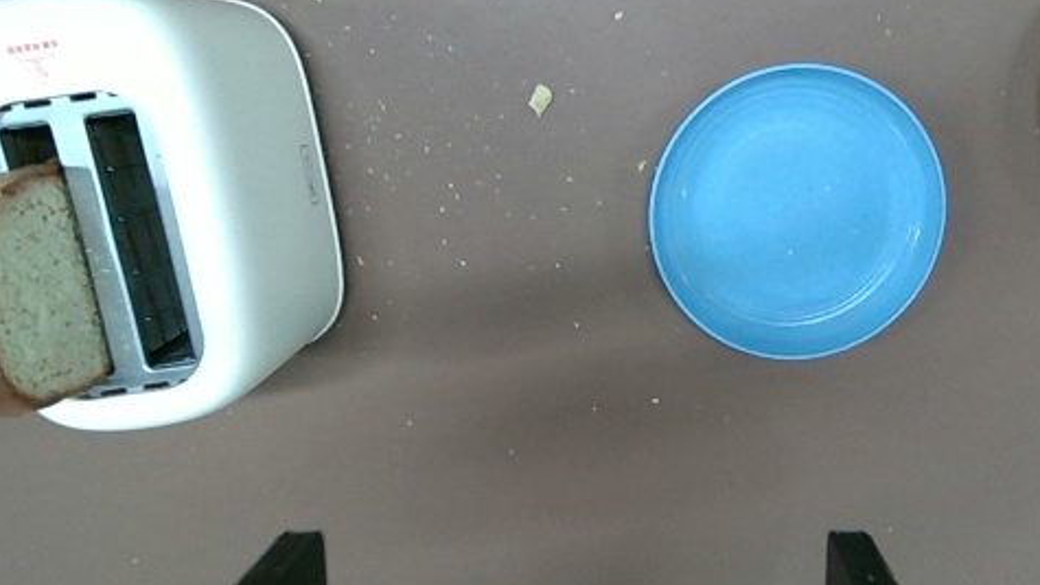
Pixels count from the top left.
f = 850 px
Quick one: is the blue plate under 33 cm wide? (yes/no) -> yes
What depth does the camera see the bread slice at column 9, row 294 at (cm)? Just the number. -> 36.7
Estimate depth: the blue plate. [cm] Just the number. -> 57.7
